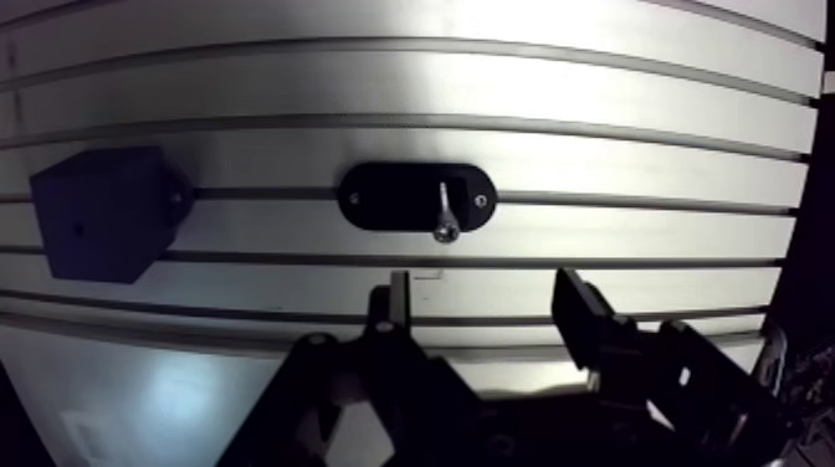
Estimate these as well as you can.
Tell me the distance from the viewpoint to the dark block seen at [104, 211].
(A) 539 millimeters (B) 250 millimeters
B
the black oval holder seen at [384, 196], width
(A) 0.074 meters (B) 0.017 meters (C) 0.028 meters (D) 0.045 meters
D
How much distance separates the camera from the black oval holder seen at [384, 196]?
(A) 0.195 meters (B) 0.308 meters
B
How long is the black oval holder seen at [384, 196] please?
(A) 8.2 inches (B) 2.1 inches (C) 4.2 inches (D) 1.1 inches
C
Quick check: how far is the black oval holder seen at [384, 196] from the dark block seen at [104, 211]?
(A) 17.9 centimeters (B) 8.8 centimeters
A
